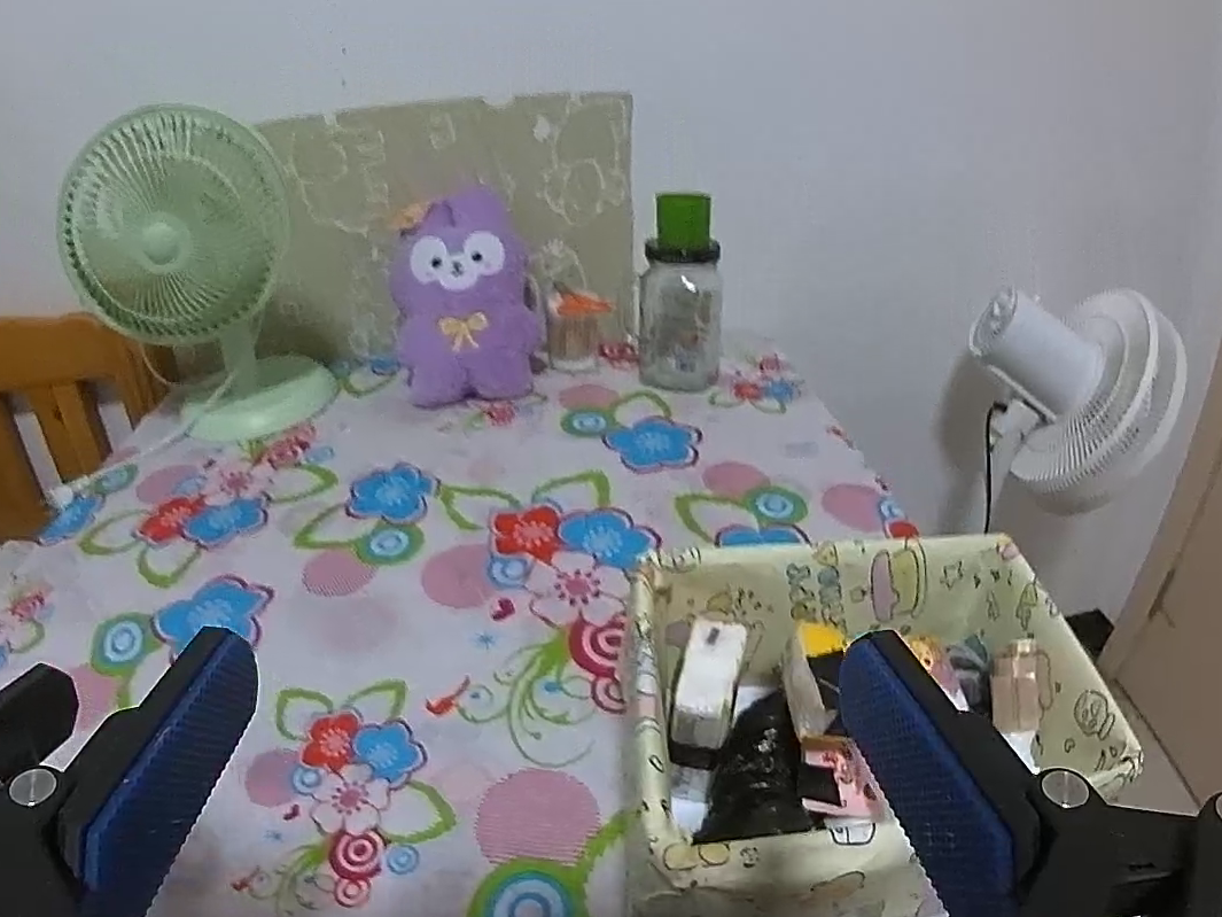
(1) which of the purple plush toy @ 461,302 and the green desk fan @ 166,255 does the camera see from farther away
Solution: the purple plush toy
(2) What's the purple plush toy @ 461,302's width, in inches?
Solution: 5.1 in
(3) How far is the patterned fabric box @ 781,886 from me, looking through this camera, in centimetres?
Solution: 17.6 cm
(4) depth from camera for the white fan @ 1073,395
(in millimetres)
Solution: 645 mm
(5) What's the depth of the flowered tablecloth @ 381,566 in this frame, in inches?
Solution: 18.4 in
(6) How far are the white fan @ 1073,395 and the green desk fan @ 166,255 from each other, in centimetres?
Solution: 92.8 cm
